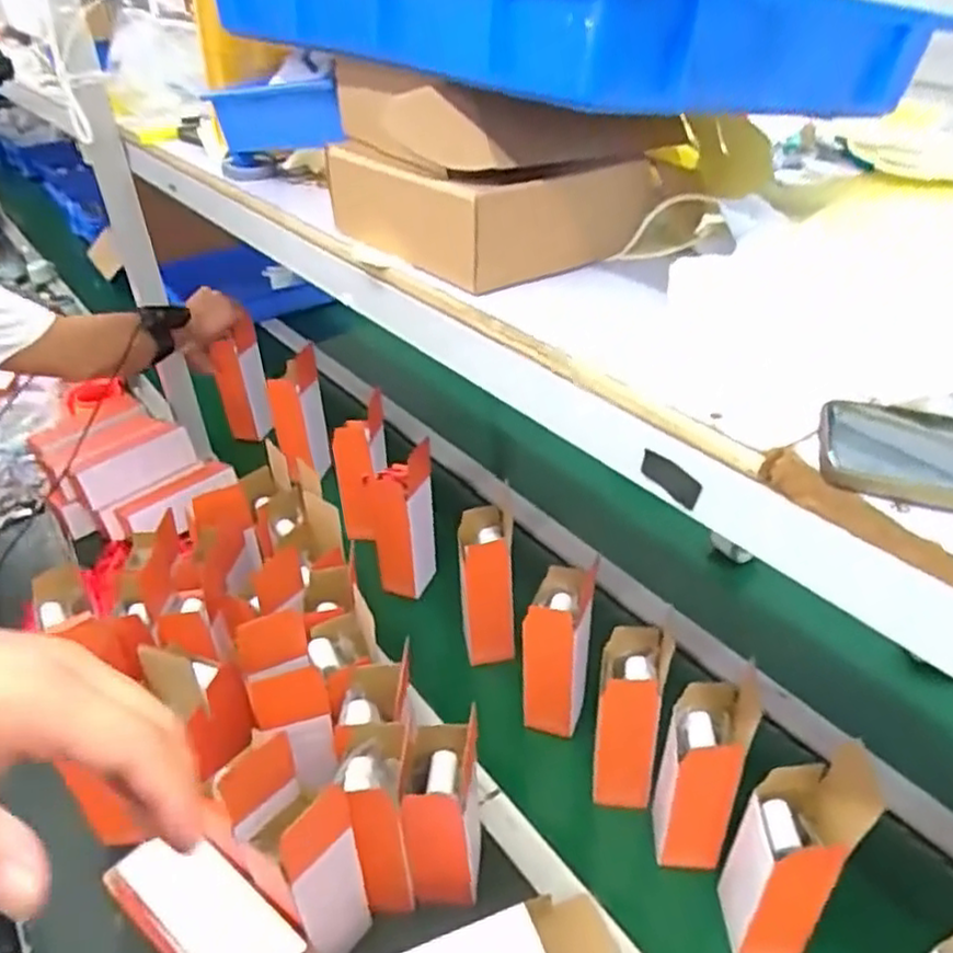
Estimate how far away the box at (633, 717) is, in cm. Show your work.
Opposite edges: (642, 625), (612, 808)
Real span ≈ 18.9 cm
Span in the image = √((642 − 612)² + (808 − 625)²) = 185 px
Focal length ≈ 760 px
Distance = focal length × real span ÷ span in the image = 760 × 18.9 ÷ 185 = 77.6 cm
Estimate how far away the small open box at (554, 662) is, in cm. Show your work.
Opposite edges: (562, 565), (547, 733)
Real span ≈ 18.8 cm
Span in the image = √((562 − 547)² + (733 − 565)²) = 169 px
Distance = focal length × real span ÷ span in the image = 760 × 18.8 ÷ 169 = 84.5 cm
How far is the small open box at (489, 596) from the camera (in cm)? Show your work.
Opposite edges: (484, 505), (487, 665)
Real span ≈ 20.0 cm
Span in the image = √((487 − 484)² + (665 − 505)²) = 160 px
Distance = focal length × real span ÷ span in the image = 760 × 20.0 ÷ 160 = 95.0 cm
